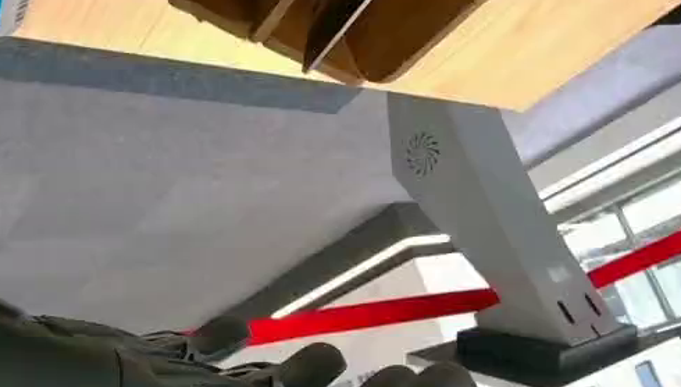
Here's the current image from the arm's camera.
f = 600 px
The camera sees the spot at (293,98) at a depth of 201 cm.
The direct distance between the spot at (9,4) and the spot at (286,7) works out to 15 cm.
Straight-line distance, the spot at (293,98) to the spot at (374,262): 141 cm.
